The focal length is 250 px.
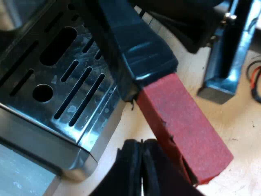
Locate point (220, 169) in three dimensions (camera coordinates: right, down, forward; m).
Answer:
(0.034, 0.025, 0.098)

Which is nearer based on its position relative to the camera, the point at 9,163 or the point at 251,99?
the point at 9,163

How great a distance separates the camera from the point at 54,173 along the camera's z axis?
0.727 ft

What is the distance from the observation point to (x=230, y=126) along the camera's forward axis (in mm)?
331

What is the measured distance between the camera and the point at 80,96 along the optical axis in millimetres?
247

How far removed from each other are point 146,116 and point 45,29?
8.16 inches

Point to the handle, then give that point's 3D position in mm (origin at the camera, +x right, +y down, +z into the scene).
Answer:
(163, 91), at (13, -5, 108)

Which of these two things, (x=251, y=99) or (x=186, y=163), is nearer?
(x=186, y=163)

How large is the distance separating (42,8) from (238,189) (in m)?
0.309

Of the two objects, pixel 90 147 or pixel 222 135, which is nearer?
pixel 90 147

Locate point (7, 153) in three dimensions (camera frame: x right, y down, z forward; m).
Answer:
(-0.111, 0.043, 0.219)

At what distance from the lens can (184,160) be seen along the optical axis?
9.8 centimetres

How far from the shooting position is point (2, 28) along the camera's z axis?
23.5 cm

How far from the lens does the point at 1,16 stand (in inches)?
8.92

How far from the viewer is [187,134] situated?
0.333ft

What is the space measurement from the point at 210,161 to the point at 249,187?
0.800 feet

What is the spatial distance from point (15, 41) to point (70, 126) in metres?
0.108

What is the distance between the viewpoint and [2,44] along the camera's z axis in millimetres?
247
